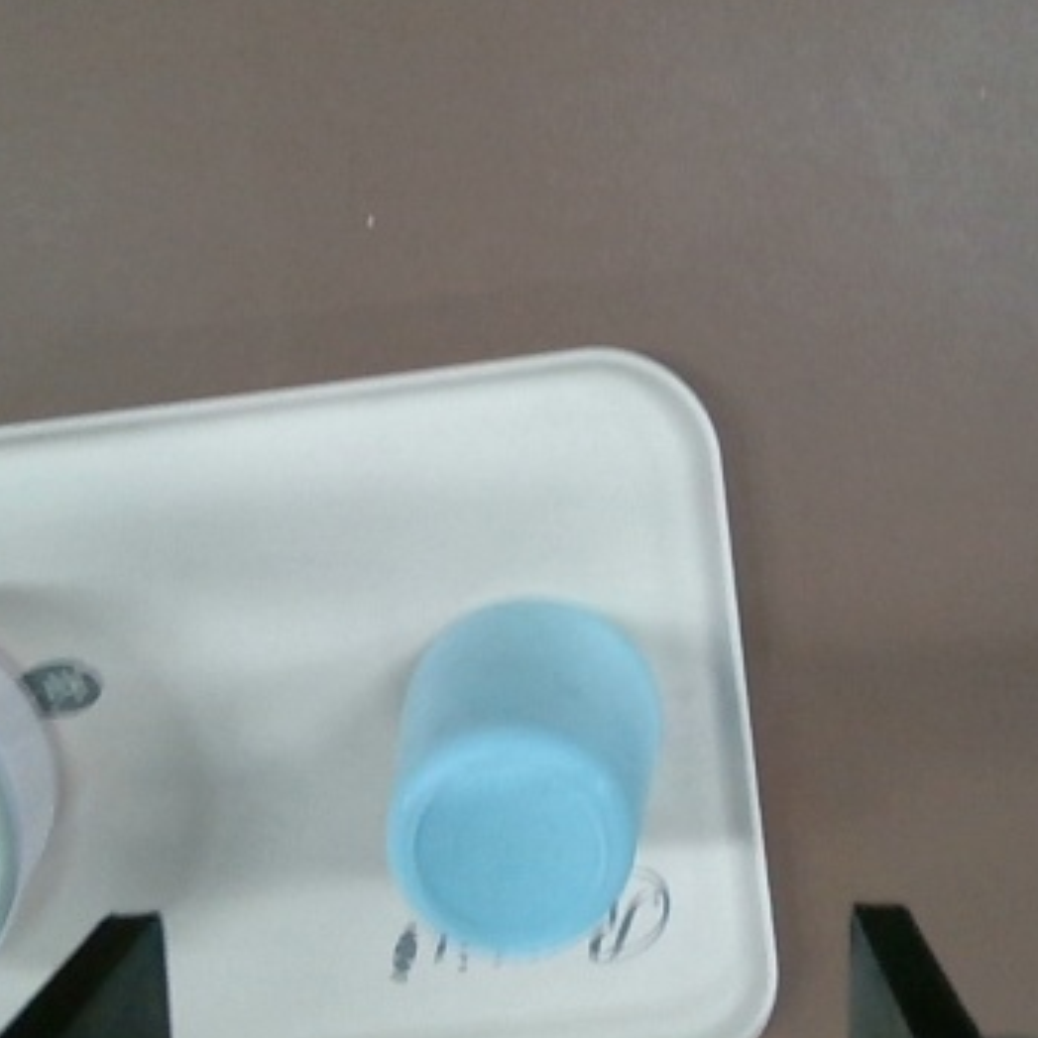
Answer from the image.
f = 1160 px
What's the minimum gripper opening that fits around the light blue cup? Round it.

about 6 centimetres

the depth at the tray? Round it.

about 33 centimetres

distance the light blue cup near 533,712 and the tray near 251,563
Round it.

about 11 centimetres

